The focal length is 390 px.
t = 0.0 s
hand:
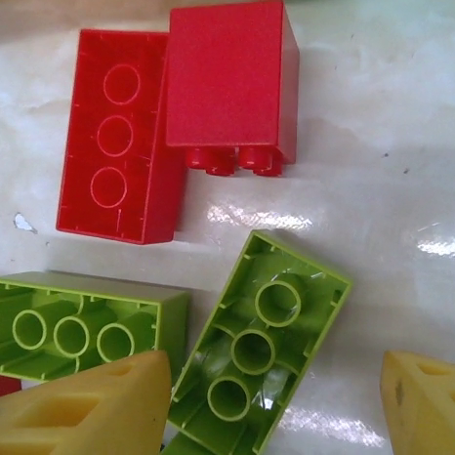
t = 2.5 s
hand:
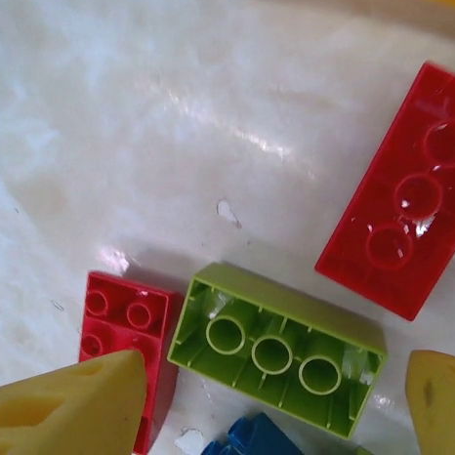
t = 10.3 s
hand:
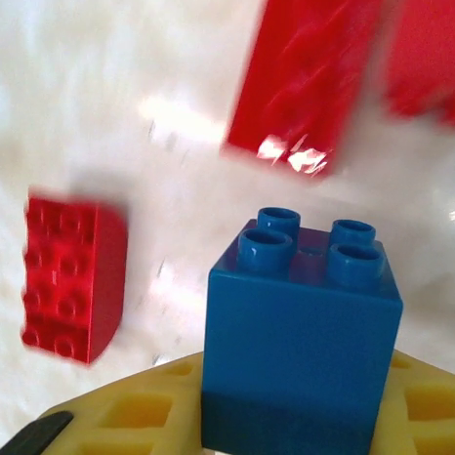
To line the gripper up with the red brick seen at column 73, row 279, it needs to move 8 centimeters left.
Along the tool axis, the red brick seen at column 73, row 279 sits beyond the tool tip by 5 centimeters.
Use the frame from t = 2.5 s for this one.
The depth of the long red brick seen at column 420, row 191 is 11 centimeters.
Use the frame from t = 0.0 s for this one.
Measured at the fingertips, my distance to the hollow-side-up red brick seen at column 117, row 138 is 8 centimeters.
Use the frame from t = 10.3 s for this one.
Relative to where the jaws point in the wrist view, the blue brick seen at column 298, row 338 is 3 centimeters up.
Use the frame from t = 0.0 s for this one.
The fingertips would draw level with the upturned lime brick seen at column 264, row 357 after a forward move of 2 centimeters.
